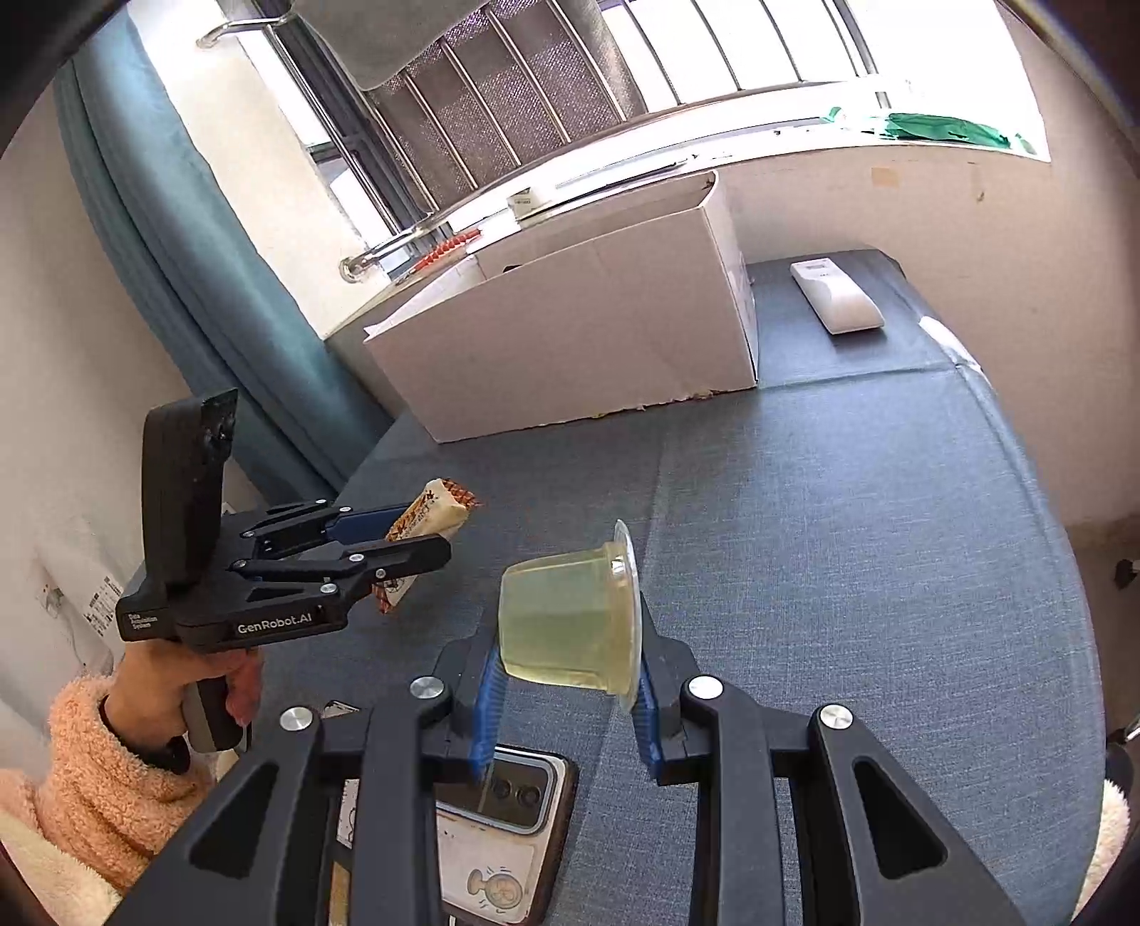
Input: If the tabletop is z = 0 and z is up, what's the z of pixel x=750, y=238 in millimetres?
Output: 27 mm
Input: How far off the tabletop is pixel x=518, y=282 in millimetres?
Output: 111 mm
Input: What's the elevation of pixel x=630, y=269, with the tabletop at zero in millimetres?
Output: 97 mm
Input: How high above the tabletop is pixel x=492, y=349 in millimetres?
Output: 73 mm
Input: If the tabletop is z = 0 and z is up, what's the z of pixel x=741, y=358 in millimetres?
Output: 25 mm
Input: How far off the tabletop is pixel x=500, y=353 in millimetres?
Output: 68 mm
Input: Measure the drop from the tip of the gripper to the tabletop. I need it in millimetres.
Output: 61 mm
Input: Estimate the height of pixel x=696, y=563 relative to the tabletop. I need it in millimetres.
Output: 0 mm
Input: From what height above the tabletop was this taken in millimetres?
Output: 164 mm
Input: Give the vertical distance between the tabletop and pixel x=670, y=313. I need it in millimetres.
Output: 64 mm
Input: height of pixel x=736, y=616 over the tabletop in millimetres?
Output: 0 mm
